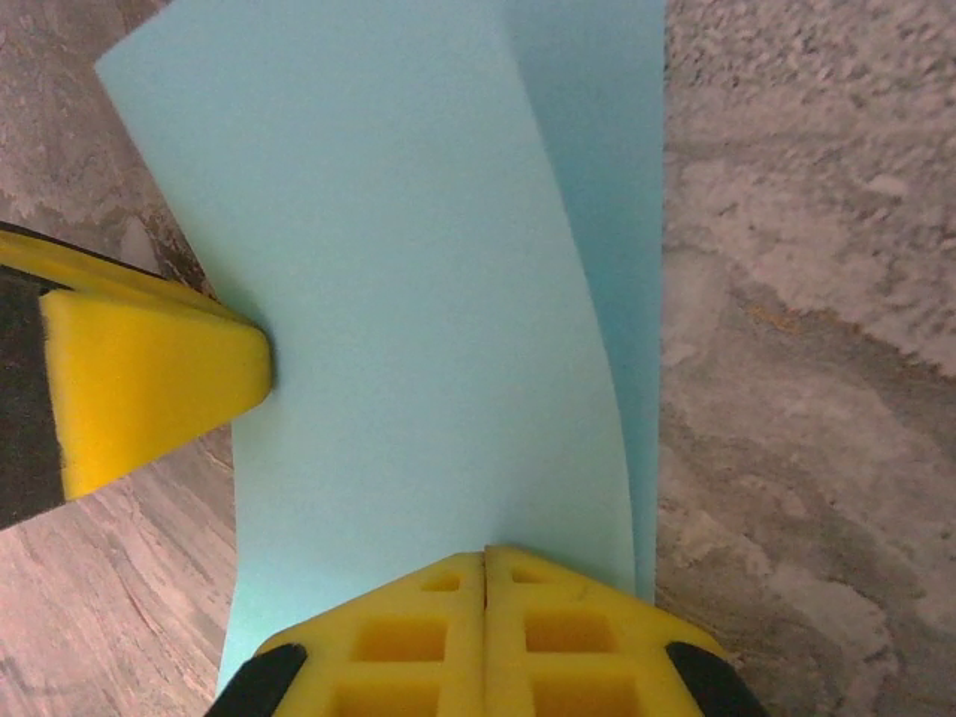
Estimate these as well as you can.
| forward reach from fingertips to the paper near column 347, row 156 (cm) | 3.6 |
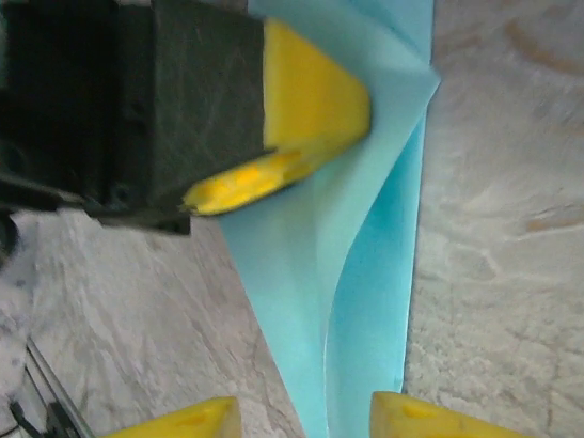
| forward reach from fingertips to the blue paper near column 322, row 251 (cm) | 6.2 |
